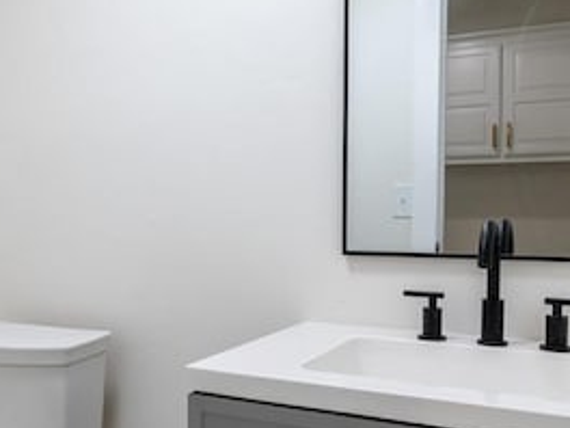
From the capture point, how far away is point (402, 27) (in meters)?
1.43

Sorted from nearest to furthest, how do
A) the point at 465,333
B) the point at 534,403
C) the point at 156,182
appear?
the point at 534,403
the point at 465,333
the point at 156,182

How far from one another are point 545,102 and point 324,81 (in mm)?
447

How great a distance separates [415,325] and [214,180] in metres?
0.57

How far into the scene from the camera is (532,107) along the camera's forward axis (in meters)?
1.33

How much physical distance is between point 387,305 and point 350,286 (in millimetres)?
89

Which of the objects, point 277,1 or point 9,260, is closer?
point 277,1

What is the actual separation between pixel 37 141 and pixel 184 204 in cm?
51

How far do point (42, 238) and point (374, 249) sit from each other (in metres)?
0.94

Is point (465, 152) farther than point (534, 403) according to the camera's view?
Yes

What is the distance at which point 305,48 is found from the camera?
1513mm

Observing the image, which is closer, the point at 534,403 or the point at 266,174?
the point at 534,403

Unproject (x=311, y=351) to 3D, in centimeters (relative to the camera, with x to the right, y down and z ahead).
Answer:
(5, 25, 120)

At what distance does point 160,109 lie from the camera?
5.47 ft

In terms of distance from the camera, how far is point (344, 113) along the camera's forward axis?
4.83ft

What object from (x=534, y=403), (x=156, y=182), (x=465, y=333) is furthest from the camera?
(x=156, y=182)

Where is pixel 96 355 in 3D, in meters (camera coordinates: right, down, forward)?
(-0.47, 0.35, 1.62)

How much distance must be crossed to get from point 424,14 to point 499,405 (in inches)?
33.4

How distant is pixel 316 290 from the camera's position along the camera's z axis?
150cm

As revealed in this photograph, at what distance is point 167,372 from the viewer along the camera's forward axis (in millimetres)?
1656

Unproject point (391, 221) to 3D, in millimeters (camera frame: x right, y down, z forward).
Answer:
(220, 18, 1436)

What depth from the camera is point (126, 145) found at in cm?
171

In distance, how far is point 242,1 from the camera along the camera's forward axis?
1.58m
